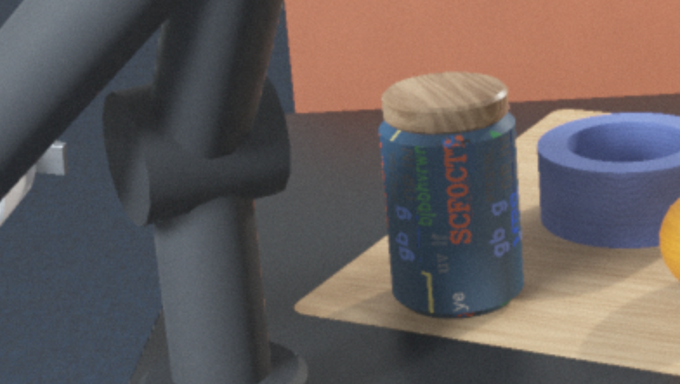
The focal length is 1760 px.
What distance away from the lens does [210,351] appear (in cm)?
82.1

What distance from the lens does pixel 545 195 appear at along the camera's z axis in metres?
1.069

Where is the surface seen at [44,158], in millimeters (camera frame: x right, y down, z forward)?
(-173, -19, 1037)

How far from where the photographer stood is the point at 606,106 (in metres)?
1.295

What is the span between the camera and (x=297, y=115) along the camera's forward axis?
4.388 feet

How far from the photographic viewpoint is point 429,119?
92.5 cm

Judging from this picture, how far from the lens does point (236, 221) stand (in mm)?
805

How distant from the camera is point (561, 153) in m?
1.062

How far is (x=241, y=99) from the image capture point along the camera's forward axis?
2.474 feet

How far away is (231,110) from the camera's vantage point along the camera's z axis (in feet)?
2.484
